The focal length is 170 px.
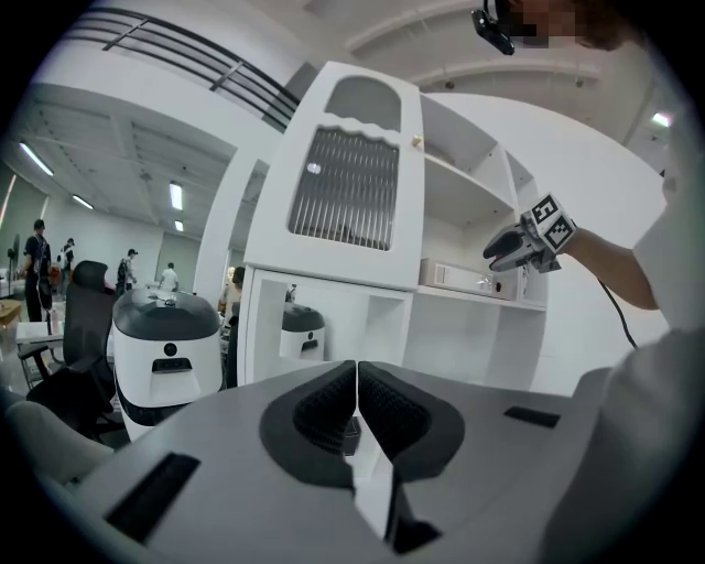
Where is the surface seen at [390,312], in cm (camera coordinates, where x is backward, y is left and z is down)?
(-35.4, -7.9, 7.1)

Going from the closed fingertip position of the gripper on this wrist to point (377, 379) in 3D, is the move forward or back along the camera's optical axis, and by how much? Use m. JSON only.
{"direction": "back", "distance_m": 0.025}

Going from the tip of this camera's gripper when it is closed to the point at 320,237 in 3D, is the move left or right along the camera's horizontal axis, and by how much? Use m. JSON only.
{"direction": "left", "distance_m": 0.064}

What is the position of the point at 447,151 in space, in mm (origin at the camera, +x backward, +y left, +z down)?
(-552, -399, -548)

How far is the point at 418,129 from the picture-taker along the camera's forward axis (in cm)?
30.8

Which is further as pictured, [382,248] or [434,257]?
[434,257]

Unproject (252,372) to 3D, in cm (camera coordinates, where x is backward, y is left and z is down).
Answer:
(-24.2, 17.7, 16.3)

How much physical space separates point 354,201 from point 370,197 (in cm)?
3.2

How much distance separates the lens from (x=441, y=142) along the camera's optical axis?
51.8 centimetres

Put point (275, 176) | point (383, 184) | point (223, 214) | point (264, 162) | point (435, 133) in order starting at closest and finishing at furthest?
point (275, 176), point (383, 184), point (435, 133), point (223, 214), point (264, 162)

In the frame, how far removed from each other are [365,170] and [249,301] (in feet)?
1.027

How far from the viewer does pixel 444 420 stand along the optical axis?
0.147 feet

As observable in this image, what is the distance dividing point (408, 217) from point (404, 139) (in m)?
0.199

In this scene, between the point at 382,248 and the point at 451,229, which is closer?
the point at 382,248

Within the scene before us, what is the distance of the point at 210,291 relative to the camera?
42.80 inches

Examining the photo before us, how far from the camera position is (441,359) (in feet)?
2.057

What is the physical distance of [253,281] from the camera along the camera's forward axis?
0.814 feet

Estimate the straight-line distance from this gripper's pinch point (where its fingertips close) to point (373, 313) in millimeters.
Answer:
352

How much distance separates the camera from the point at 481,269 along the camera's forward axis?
1.733 ft

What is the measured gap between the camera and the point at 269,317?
0.322 metres

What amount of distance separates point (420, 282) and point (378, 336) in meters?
0.173

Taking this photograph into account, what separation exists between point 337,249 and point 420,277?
0.177 meters

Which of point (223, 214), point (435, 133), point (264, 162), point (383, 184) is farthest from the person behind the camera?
point (264, 162)

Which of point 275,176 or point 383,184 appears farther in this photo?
point 383,184

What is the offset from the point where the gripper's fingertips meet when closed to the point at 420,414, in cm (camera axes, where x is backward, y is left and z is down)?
(5.6, -1.9, 0.2)

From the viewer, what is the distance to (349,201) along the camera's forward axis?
27.5 cm

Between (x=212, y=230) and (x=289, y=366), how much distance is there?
1313 millimetres
